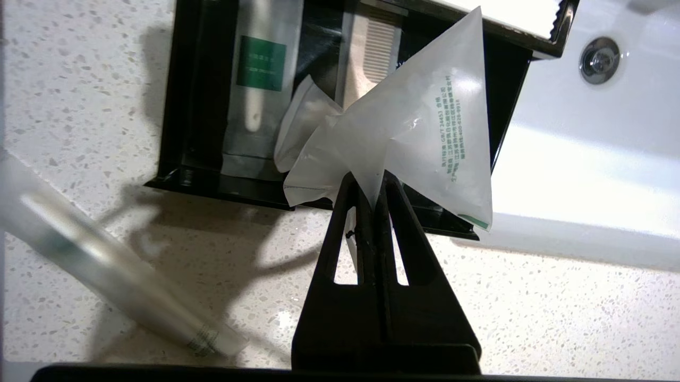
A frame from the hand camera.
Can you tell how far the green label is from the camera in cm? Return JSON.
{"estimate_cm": 21.3}

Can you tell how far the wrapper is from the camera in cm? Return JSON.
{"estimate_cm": 22.8}

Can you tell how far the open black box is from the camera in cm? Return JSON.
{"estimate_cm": 21.2}

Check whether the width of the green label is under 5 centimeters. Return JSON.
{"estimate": true}

